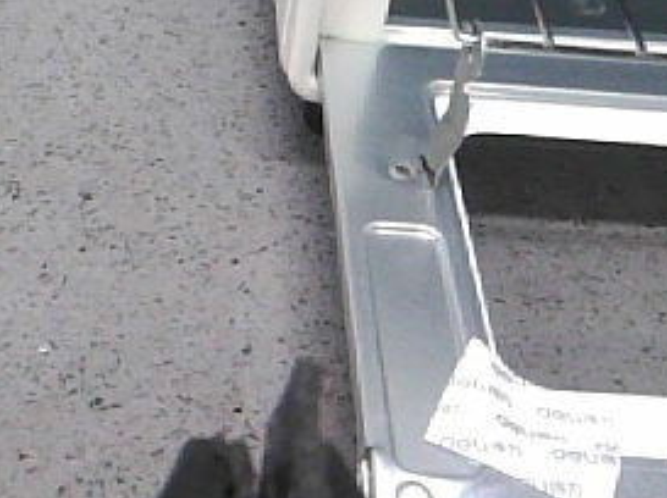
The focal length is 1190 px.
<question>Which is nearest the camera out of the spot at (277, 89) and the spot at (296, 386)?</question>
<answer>The spot at (296, 386) is nearer.</answer>
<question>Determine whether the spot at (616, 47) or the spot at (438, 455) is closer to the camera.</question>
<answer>The spot at (438, 455).</answer>
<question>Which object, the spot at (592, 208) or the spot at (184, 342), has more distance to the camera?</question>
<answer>Looks like the spot at (592, 208).</answer>
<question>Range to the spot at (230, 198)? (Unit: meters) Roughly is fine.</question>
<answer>Approximately 0.34m.</answer>
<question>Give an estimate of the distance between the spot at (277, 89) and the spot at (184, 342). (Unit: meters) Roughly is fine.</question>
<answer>I'd say 0.12m.</answer>
